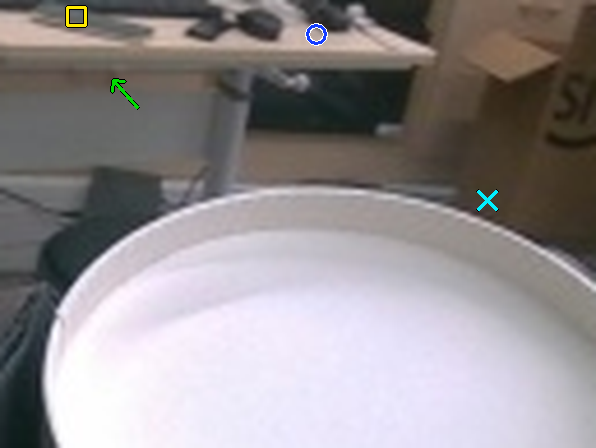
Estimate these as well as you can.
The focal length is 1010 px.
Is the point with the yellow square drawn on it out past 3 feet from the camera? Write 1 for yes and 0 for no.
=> 1
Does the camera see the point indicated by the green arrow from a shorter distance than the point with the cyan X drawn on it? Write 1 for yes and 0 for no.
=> 1
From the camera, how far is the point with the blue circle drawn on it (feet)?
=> approximately 5.6 feet
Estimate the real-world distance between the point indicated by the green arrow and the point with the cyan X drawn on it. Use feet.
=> approximately 4.2 feet
